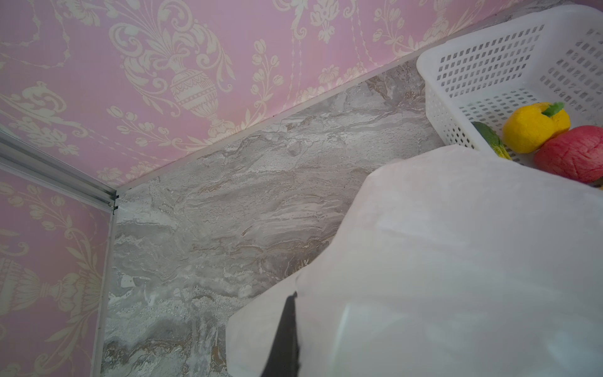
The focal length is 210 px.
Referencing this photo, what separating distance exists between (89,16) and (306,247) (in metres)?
0.441

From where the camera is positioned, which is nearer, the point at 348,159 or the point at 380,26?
the point at 348,159

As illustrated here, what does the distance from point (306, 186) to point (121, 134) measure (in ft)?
1.287

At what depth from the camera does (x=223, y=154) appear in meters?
0.482

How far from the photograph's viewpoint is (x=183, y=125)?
1.527 feet

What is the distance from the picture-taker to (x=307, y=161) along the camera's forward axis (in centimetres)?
42.6

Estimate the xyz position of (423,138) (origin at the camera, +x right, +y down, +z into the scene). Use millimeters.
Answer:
(231, -80, 394)

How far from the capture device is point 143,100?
39.9 centimetres

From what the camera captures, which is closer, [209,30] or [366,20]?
[209,30]

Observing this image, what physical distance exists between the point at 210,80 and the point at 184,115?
0.095m

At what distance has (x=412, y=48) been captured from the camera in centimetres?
51.8

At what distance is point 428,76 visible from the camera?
32.6 cm

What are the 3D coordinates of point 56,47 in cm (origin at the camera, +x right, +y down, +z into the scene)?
(-35.2, -18.6, 30.6)

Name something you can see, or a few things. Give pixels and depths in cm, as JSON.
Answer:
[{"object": "white perforated basket", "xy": [489, 68], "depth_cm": 35.8}]

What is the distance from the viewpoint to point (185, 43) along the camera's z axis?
0.354 meters

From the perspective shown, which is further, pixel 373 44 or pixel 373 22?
pixel 373 44

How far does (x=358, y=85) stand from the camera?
491 mm

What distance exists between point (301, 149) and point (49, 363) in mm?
528
